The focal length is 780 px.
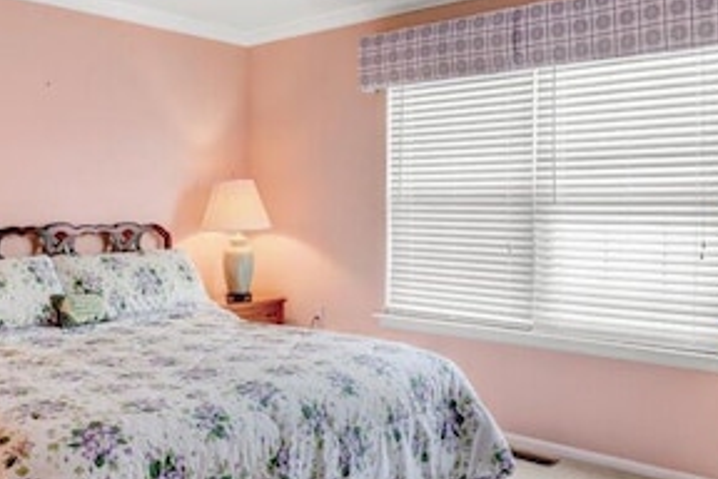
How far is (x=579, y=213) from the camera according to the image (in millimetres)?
4102

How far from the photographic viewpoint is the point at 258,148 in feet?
17.8

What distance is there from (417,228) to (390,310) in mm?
529

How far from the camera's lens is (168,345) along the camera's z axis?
3.30 metres

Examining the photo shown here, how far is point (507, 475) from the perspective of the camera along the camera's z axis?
11.2 feet

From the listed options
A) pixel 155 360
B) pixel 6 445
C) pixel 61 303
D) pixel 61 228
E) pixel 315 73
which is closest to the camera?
pixel 6 445

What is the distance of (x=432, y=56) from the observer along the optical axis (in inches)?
175

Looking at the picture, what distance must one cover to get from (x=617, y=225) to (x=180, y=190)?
262cm

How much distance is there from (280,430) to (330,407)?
0.25 meters

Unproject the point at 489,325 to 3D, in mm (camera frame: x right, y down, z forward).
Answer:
(689, 464, 4423)

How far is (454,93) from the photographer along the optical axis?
452 cm

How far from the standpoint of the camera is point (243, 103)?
17.8 feet

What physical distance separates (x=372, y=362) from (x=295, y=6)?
8.34 feet

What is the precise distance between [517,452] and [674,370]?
900mm

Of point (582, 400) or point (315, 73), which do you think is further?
point (315, 73)

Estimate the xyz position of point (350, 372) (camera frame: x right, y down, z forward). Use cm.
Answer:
(-5, 51, 304)

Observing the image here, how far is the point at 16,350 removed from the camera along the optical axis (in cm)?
304

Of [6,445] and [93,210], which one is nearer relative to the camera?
[6,445]

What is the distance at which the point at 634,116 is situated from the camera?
155 inches

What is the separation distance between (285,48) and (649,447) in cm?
321

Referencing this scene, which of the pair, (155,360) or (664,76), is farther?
(664,76)

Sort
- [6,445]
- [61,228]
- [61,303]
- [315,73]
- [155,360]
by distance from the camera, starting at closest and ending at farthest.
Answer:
[6,445] → [155,360] → [61,303] → [61,228] → [315,73]

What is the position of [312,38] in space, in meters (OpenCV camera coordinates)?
(-0.32, -1.32, 5.11)
